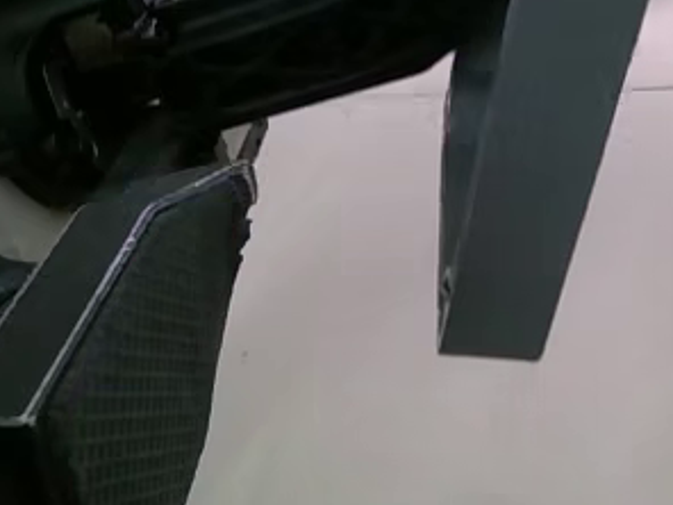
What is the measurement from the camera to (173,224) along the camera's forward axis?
82 mm

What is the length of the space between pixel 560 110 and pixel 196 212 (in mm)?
50

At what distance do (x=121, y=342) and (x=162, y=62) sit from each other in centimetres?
9.6

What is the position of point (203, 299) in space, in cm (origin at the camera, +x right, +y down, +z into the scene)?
(-1.3, 0.4, 9.1)

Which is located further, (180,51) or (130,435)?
(180,51)

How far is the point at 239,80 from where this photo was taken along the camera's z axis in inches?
6.36

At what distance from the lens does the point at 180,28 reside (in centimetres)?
15.9

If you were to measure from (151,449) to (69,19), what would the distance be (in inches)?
3.92

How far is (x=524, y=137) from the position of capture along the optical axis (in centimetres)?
11.5

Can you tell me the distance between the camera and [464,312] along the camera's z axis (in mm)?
134

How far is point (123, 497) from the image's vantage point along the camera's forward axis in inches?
2.95

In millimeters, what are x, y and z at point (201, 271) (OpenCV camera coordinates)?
(-13, 2, 90)

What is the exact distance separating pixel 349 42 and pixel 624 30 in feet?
0.20

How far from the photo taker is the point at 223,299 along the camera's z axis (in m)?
0.10

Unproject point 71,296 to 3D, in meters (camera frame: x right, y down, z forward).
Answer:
(-0.020, 0.003, 0.073)

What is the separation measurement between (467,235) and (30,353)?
0.230 feet

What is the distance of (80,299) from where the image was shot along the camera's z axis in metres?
0.07

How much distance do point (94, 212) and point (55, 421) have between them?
0.02m

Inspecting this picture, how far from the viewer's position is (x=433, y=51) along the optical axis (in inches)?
5.98
